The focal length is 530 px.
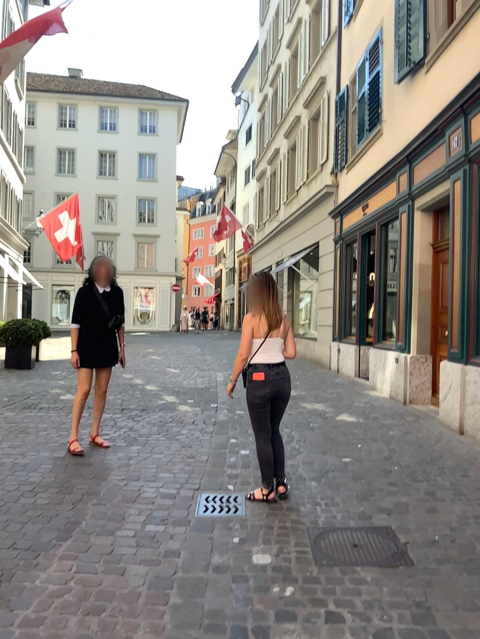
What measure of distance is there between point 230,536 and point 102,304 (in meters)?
2.50

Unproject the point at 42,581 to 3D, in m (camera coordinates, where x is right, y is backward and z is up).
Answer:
(-0.92, -2.47, -1.22)

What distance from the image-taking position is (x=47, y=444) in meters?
4.69

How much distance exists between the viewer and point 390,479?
13.2 feet

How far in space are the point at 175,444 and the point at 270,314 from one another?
1944mm

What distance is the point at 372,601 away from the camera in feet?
7.84

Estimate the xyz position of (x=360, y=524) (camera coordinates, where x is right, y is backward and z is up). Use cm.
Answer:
(72, -325, -126)

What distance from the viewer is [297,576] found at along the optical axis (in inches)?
102

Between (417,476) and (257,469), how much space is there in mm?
1223

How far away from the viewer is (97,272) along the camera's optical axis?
483 cm

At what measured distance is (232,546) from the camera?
2916 millimetres

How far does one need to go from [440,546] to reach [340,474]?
1.25m

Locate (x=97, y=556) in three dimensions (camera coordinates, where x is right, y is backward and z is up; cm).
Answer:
(-73, -273, -122)

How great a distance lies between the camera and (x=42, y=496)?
11.5 ft

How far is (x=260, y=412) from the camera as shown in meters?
3.64

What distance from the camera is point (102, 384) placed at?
4832mm

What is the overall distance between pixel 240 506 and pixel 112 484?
0.97m
